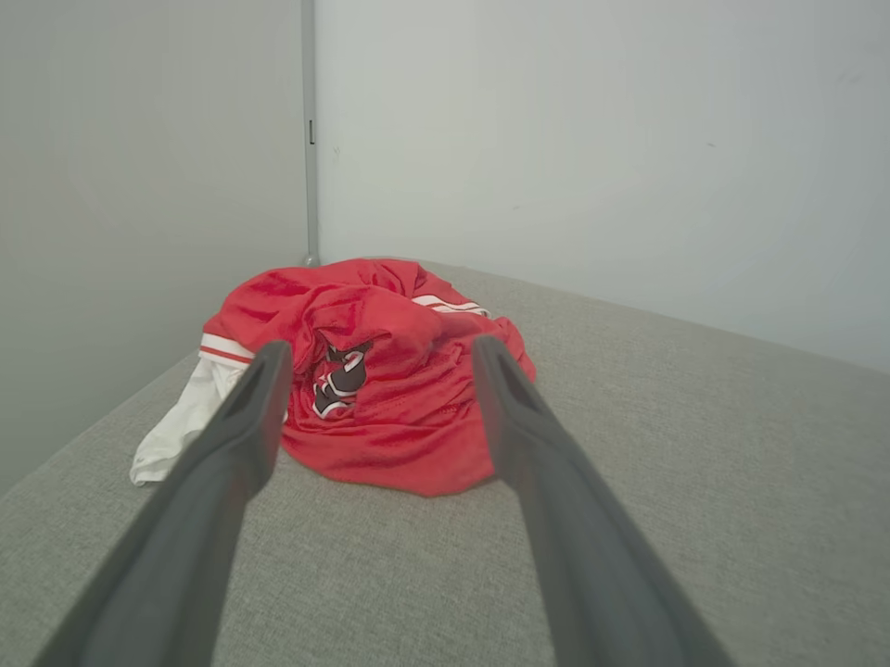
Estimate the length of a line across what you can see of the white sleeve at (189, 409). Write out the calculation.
Real size ≈ 8.6 cm
Edges: (137, 484), (222, 364)
Size in the image = √((222 − 137)² + (484 − 364)²) = 147 px
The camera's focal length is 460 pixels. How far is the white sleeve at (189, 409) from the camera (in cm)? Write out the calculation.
Distance from the camera = focal length × real size / size in the image = 460 × 8.6 / 147 = 26.9 cm
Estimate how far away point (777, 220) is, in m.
0.531
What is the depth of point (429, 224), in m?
0.723
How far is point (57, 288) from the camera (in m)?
0.435
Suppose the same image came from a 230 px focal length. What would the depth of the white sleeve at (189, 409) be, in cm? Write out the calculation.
Distance from the camera = focal length × real size / size in the image = 230 × 8.6 / 147 = 13.5 cm
